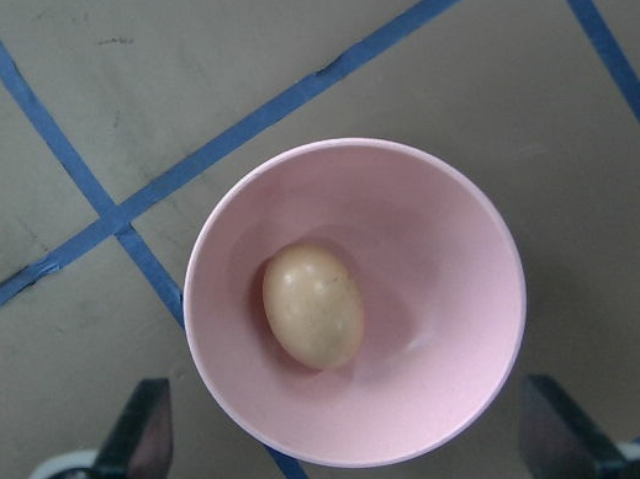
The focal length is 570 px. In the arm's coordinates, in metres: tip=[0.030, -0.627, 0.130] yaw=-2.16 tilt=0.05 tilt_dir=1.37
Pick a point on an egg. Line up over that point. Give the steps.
Egg: pixel (315, 305)
Where the gripper would land: (334, 293)
Offset right in the picture ≈ -0.008 m
Offset up in the picture ≈ -0.006 m
Picture right, in the arm's axes = (cos(yaw), sin(yaw)) = (cos(-2.16), sin(-2.16)) = (-0.556, -0.831)
Picture up, in the arm's axes = (-sin(yaw), cos(yaw)) = (0.831, -0.556)
Move = offset right × picture right + offset up × picture up = -0.008 × (-0.556, -0.831) + (-0.006) × (0.831, -0.556) = (-0.001, 0.010) m
Target = tip + move = (0.030, -0.627) + (-0.001, 0.010) = (0.029, -0.617) m
Distance to move = √((-0.001)² + 0.010²) = 0.010 m
Lined up to begin with (within 0.02 m)? 0.010 < 0.02, so yes
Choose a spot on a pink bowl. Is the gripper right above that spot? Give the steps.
Pink bowl: pixel (479, 259)
Where the gripper would land: (334, 293)
Offset right in the picture ≈ 0.060 m
Offset up in the picture ≈ 0.017 m
Picture right, in the arm's axes = (cos(yaw), sin(yaw)) = (cos(-2.16), sin(-2.16)) = (-0.556, -0.831)
Picture up, in the arm's axes = (-sin(yaw), cos(yaw)) = (0.831, -0.556)
Move = offset right × picture right + offset up × picture up = 0.060 × (-0.556, -0.831) + 0.017 × (0.831, -0.556) = (-0.019, -0.059) m
Target = tip + move = (0.030, -0.627) + (-0.019, -0.059) = (0.011, -0.686) m
Distance to move = √((-0.019)² + (-0.059)²) = 0.062 m
Lined up (within 0.02 m)? 0.062 ≥ 0.02, so no
